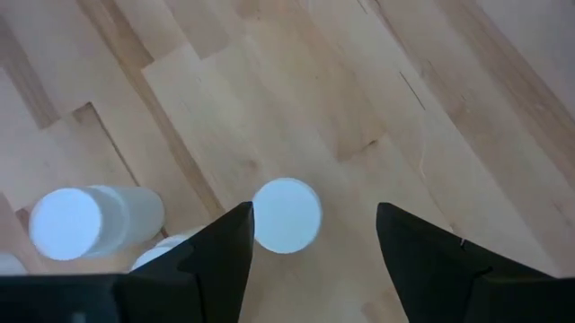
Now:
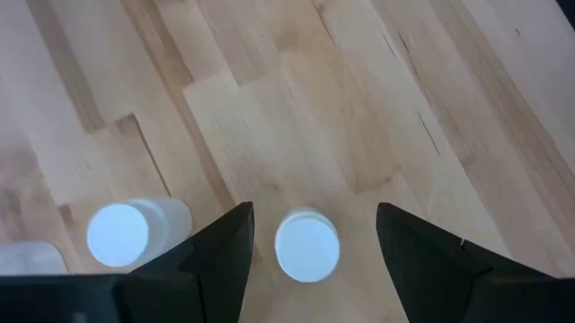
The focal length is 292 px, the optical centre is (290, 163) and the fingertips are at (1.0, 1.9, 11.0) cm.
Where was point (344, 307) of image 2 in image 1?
[331, 278]
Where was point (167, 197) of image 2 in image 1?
[134, 187]
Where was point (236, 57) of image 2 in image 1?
[196, 30]
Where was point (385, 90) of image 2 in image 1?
[360, 47]
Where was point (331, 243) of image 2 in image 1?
[312, 212]
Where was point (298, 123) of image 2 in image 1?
[270, 92]
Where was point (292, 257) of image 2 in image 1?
[268, 227]
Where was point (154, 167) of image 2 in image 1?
[118, 156]
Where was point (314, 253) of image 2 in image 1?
[294, 222]
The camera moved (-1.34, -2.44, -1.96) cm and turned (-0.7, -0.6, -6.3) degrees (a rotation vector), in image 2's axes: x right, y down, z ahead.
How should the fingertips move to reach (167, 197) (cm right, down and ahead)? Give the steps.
Same point in image 1: (134, 187)
Lens distortion: small
Without the rotation = (134, 187) rotated by (0.7, 0.6, 6.3) degrees = (137, 166)
Disparity in y = 166 - 197 = -31 px
Pixels from centre = 166 - 163 = 3 px
Depth = (focal length × move down - pixels from centre × move ahead) / disparity = (292 × (-2.44) - 3 × (-1.96)) / (-31) = (-712.48 - (-5.88)) / (-31) = -706.6 / (-31) = 22.8 cm
Right of the camera = (x - centre x) × depth / focal length = (167 - 290) × 22.8 / 292 = -9.6 cm
Down from the camera = (y - centre y) × depth / focal length = (197 - 163) × 22.8 / 292 = 2.7 cm
Offset = (right, down, depth) - fingertips = (-9.6, 2.7, 22.8) - (1.0, 1.9, 11.0) = (-10.6, 0.8, 11.8) cm
Is that point where the fingertips would close? no
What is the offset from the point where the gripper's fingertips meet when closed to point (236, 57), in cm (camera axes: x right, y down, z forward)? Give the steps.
Same point in image 1: (196, 30)
Lens distortion: small
Without the rotation = (196, 30) rotated by (0.7, 0.6, 6.3) degrees = (214, 17)
Disparity in y = 17 - 57 = -40 px
Pixels from centre = 17 - 163 = -146 px
Depth = (focal length × move down - pixels from centre × move ahead) / disparity = (292 × (-2.44) - (-146) × (-1.96)) / (-40) = (-712.48 - 286.16) / (-40) = -998.64 / (-40) = 25.0 cm
Right of the camera = (x - centre x) × depth / focal length = (236 - 290) × 25.0 / 292 = -4.6 cm
Down from the camera = (y - centre y) × depth / focal length = (57 - 163) × 25.0 / 292 = -9.1 cm
Offset = (right, down, depth) - fingertips = (-4.6, -9.1, 25.0) - (1.0, 1.9, 11.0) = (-5.6, -11.0, 14.0) cm
Is that point where the fingertips would close? no
